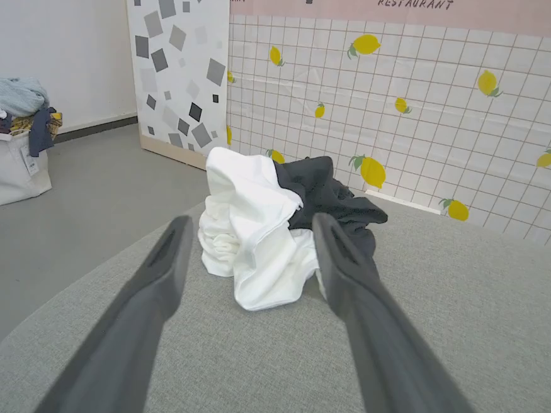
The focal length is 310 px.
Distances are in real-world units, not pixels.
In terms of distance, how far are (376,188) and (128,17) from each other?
121.4 centimetres

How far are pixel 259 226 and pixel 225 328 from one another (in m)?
0.096

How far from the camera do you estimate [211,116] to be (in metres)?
1.255

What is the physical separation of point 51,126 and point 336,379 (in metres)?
1.309

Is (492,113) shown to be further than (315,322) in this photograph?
Yes

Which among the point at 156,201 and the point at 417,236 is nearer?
the point at 417,236

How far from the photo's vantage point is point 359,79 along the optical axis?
0.949 m

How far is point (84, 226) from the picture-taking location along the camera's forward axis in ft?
3.305

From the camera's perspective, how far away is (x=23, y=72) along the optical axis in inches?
50.93

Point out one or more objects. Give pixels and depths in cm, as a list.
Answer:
- garment [260, 239]: 28.8 cm

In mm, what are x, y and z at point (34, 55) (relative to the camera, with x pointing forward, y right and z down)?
(1311, -1129, -714)

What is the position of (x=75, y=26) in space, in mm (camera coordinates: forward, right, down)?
(1414, -995, -901)

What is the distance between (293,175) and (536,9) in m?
0.771

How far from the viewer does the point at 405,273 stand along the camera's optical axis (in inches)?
14.02

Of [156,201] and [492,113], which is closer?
[492,113]

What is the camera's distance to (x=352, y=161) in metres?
1.063

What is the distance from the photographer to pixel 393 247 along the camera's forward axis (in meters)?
0.400

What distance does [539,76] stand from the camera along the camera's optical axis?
76.2 centimetres
